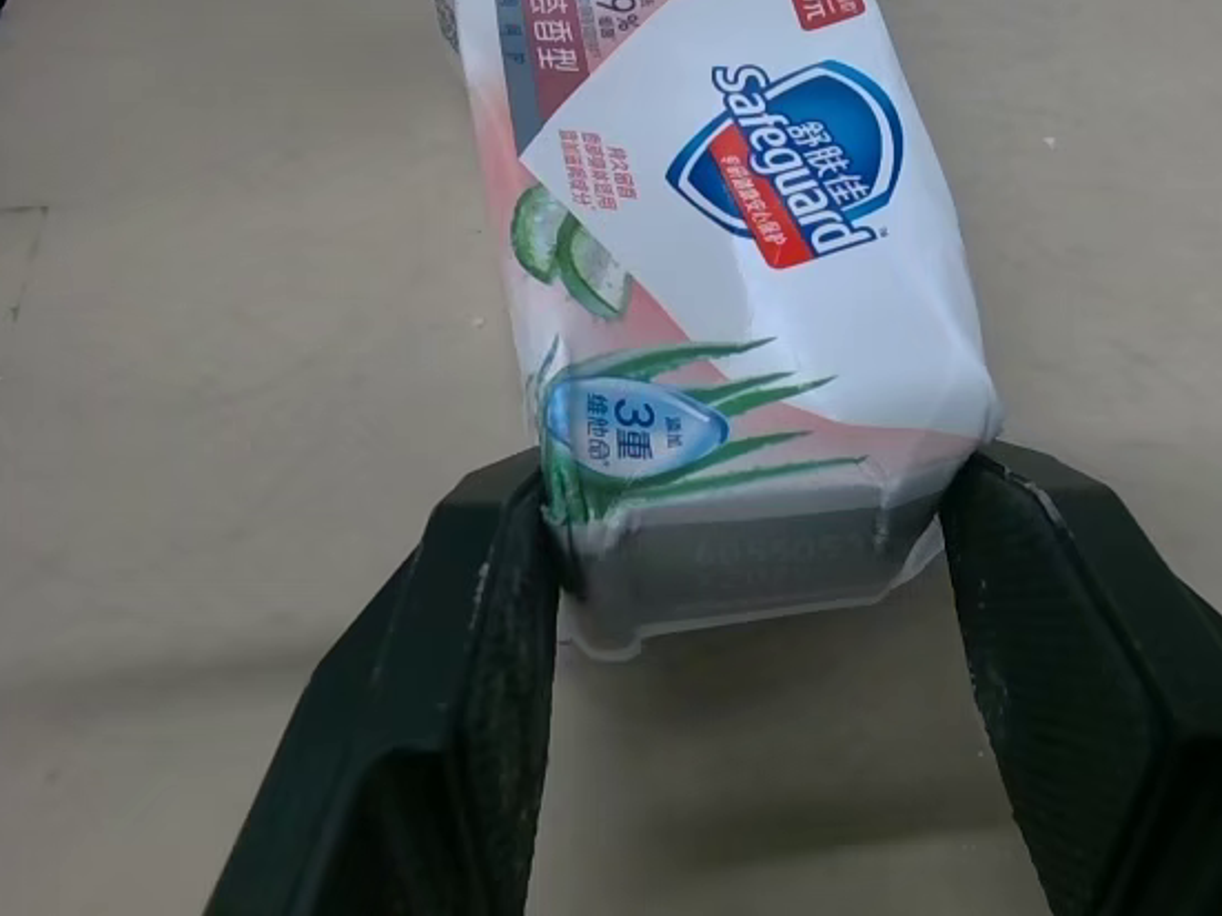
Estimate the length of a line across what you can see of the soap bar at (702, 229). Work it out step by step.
Real size ≈ 5.2 cm
Endpoints: (504, 267), (946, 184)
Size in the image = √((946 − 504)² + (267 − 184)²) = 450 px
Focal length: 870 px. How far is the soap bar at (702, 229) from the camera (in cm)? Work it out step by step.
Depth = focal length × real size / size in the image = 870 × 5.2 / 450 = 10.1 cm
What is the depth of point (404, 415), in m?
0.128
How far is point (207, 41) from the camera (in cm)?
17.3
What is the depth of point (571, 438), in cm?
8.8
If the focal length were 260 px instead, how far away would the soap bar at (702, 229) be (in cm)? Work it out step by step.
Depth = focal length × real size / size in the image = 260 × 5.2 / 450 = 3.0 cm
